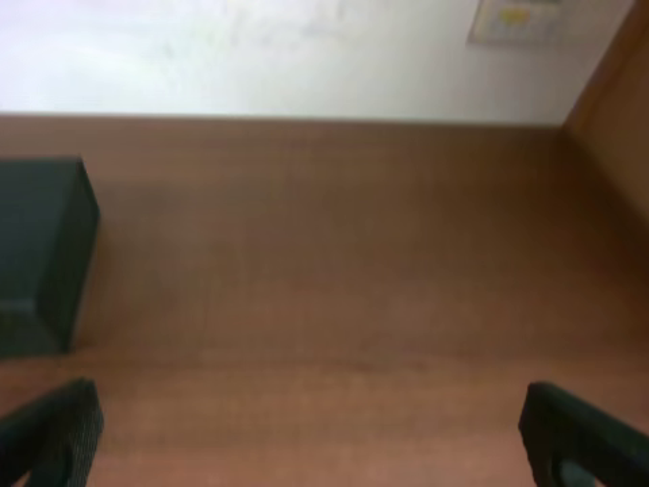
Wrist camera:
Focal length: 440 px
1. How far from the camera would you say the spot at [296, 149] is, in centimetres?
63 centimeters
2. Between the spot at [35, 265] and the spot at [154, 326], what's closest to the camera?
The spot at [35, 265]
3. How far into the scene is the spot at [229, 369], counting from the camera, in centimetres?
40 centimeters
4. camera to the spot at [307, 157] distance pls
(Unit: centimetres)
62 centimeters
